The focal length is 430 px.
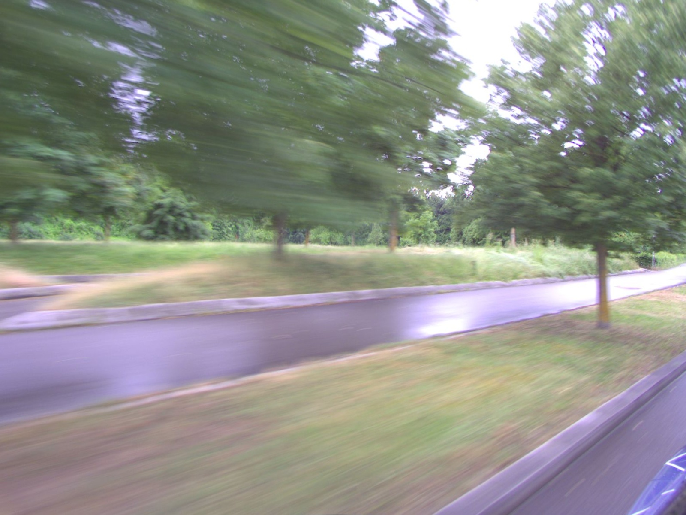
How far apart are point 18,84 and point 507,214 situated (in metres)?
7.30

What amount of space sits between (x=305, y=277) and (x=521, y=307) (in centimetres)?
519

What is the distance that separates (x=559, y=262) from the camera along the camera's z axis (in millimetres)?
19926

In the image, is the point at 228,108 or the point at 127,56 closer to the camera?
the point at 127,56

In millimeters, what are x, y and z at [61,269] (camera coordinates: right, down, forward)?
(-9175, 364, 13787)

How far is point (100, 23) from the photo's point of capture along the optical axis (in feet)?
3.77

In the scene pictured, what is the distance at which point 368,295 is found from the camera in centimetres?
1065

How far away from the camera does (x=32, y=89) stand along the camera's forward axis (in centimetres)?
151

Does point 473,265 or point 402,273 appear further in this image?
point 473,265

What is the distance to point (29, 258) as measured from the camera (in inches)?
545

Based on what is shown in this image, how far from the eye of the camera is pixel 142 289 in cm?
769

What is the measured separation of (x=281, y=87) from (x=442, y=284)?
12.2 metres

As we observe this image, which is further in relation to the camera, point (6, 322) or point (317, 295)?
point (317, 295)

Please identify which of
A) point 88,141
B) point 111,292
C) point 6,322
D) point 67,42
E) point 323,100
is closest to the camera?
point 67,42

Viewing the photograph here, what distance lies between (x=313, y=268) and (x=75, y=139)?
9.46m

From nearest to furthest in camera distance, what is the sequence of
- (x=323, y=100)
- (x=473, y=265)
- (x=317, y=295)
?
(x=323, y=100), (x=317, y=295), (x=473, y=265)

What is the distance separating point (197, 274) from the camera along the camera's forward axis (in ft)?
29.1

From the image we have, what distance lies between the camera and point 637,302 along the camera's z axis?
38.9 ft

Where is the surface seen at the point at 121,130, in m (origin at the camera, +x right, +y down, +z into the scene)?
(-0.83, -0.46, 1.57)

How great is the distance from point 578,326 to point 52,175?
26.8 feet

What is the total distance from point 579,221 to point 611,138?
1.59 m

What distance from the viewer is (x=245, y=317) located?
7568 millimetres

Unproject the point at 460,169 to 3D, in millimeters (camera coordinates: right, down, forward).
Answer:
(2658, -1910, 9641)
